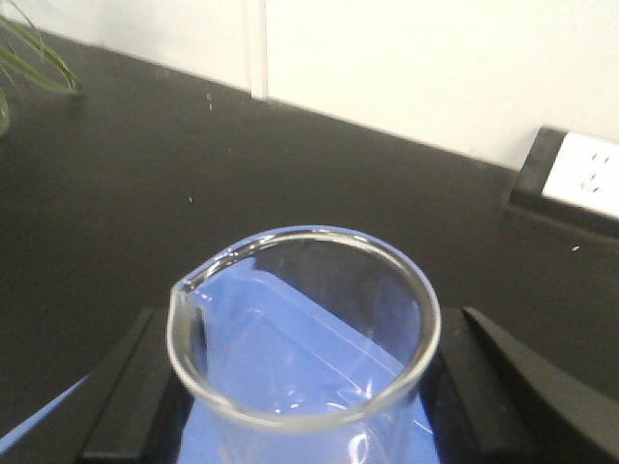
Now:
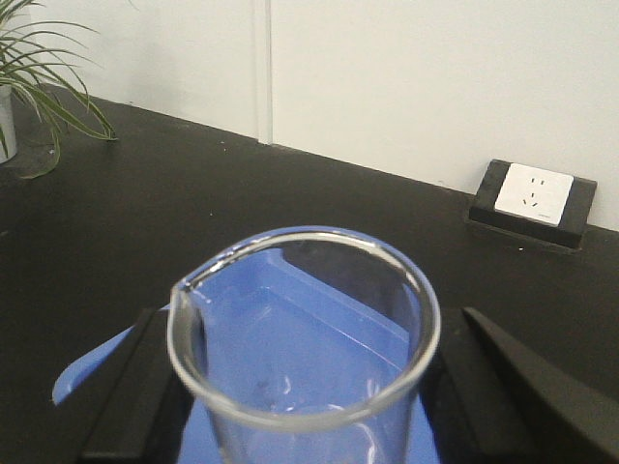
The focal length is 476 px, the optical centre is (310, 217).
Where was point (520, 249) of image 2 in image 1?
[575, 248]
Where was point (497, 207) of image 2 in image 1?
[546, 192]
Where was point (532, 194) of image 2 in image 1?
[592, 176]
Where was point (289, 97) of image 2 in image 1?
[288, 40]
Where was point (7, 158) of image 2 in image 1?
out of view
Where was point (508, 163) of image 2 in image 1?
[562, 133]
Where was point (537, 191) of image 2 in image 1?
[599, 172]
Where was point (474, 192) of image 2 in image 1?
[517, 169]
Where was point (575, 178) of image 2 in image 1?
out of view
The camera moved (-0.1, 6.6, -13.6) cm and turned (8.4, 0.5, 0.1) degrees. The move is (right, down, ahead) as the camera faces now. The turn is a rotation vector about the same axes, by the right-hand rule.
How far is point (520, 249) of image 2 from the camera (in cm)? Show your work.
Same point in image 1: (575, 248)
Lens distortion: small
Corrected for the turn = (575, 248) rotated by (-8.4, -0.5, -0.1) degrees = (575, 318)
Shift in y = 318 - 249 = 69 px
Pixels from centre = 318 - 217 = 101 px
Depth = (focal length * move down - pixels from centre * move ahead) / shift = (476 * 6.6 - 101 * (-13.6)) / 69 = (3141.6 - (-1373.6)) / 69 = 4515.2 / 69 = 65.4 cm
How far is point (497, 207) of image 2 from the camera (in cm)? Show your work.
Same point in image 1: (546, 192)
Lens distortion: small
Corrected for the turn = (546, 192) rotated by (-8.4, -0.5, -0.1) degrees = (542, 261)
Shift in y = 261 - 207 = 54 px
Pixels from centre = 261 - 217 = 44 px
Depth = (focal length * move down - pixels from centre * move ahead) / shift = (476 * 6.6 - 44 * (-13.6)) / 54 = (3141.6 - (-598.4)) / 54 = 3740 / 54 = 69.3 cm
